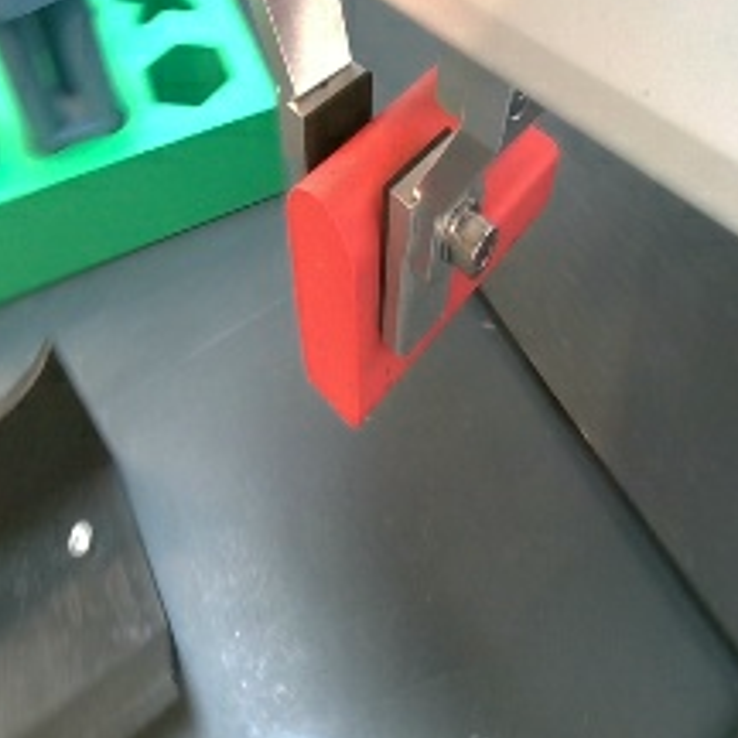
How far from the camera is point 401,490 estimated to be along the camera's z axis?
262mm

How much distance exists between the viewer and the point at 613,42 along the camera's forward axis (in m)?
0.066

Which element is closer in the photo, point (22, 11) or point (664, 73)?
point (664, 73)

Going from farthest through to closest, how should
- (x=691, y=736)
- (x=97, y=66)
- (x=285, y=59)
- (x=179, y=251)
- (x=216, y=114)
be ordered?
(x=179, y=251) > (x=216, y=114) > (x=97, y=66) > (x=691, y=736) > (x=285, y=59)

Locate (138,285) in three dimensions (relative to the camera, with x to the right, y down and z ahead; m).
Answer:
(-0.137, -0.037, 0.310)

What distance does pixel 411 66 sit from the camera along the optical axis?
0.348 meters

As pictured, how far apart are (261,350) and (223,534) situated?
8.2 centimetres

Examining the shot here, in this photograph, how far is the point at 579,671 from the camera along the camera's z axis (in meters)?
0.230

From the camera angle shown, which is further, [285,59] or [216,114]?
[216,114]

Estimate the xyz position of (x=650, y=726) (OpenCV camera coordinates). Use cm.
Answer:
(11.7, 11.1, 22.2)

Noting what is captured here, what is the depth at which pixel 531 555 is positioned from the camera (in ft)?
0.825

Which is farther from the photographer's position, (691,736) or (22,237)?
(22,237)

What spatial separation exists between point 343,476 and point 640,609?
0.469 ft

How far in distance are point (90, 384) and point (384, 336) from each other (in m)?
0.208

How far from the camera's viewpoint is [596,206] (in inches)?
10.73

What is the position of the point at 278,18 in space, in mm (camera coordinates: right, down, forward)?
(-20, -59, 119)

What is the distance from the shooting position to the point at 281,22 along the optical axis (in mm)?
120

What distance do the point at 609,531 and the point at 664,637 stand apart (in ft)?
0.131

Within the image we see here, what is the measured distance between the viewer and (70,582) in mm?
226

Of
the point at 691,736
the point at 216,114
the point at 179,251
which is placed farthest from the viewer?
the point at 179,251

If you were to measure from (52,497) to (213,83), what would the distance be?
218 millimetres

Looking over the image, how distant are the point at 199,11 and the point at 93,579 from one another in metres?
0.274

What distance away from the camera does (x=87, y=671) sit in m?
0.211
